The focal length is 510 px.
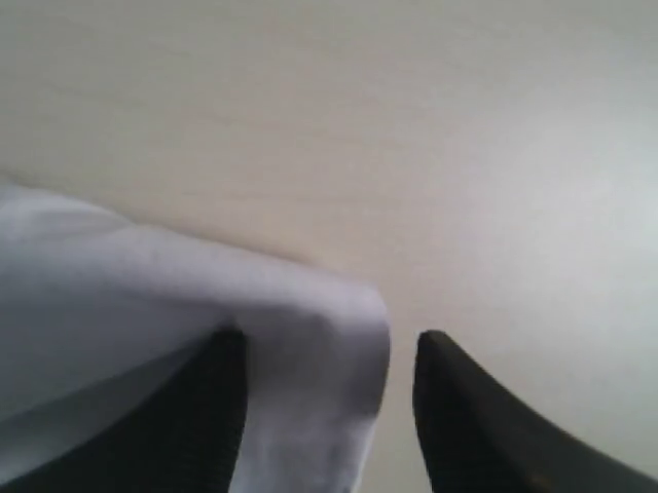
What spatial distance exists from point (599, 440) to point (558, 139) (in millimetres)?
119

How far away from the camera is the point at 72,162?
0.103 m

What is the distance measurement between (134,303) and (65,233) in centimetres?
1.9

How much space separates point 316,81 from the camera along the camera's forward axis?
11.5 cm

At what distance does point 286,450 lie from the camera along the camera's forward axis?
13.0cm

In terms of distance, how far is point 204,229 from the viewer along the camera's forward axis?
0.380 feet

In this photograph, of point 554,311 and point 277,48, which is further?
point 554,311

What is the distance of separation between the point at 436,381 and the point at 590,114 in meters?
0.092

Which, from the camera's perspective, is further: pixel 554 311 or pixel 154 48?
pixel 554 311

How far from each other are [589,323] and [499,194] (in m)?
0.063

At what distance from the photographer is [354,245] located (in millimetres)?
128

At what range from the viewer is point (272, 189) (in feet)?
0.388

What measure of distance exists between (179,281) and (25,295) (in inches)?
1.10

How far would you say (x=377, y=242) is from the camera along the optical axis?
0.130m

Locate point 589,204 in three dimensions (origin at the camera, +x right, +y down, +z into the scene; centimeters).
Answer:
(7.9, -0.6, 15.4)

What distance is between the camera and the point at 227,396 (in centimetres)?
10.1

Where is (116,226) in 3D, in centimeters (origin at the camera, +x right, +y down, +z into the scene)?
(-4.3, 0.0, 10.4)

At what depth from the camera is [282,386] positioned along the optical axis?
0.409ft

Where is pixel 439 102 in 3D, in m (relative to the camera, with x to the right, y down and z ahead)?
(0.028, -0.031, 0.127)

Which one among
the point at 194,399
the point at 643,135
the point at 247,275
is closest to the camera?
the point at 194,399

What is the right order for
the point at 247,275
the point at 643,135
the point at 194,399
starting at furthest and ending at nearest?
the point at 643,135
the point at 247,275
the point at 194,399

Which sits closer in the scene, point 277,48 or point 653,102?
point 277,48

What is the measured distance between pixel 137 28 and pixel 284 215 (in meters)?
0.050
